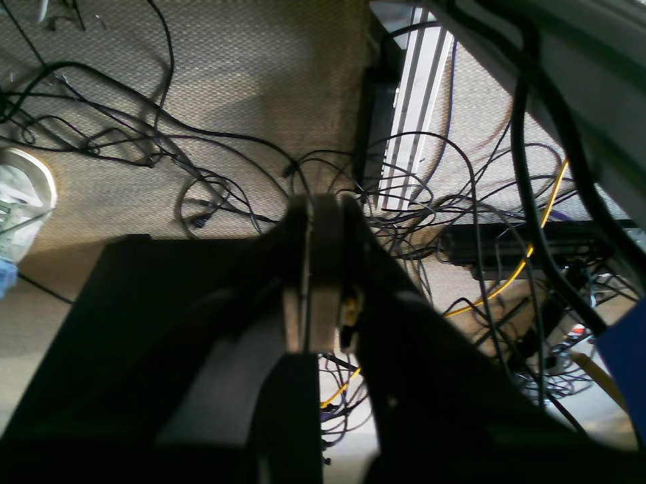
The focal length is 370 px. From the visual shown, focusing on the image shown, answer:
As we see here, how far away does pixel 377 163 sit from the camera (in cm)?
67.4

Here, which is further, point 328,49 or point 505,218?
point 505,218

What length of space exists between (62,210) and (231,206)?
1.204ft

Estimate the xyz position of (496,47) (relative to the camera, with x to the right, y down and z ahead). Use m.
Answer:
(0.108, -0.122, 0.230)

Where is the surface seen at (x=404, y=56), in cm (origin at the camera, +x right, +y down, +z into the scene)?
(12.0, -27.2, 54.0)

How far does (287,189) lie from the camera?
0.737 metres

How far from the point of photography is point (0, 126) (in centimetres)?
63.8

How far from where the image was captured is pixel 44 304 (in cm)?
95.4

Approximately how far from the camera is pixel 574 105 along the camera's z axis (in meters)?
0.193

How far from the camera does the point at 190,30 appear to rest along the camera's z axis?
1.782 ft

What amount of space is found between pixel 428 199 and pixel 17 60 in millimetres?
760

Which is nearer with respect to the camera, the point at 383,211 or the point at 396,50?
the point at 396,50

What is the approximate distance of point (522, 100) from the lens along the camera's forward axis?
0.218 m

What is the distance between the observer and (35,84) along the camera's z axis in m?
0.593

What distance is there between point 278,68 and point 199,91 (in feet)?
0.455

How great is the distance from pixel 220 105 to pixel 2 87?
0.363 meters

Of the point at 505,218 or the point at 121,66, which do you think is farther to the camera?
the point at 505,218

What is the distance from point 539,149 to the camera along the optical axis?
0.714 meters

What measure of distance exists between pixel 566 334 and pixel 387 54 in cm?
104.6

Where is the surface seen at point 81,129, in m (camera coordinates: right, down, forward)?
(-0.435, -0.203, 0.649)

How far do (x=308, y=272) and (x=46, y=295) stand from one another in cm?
111.3
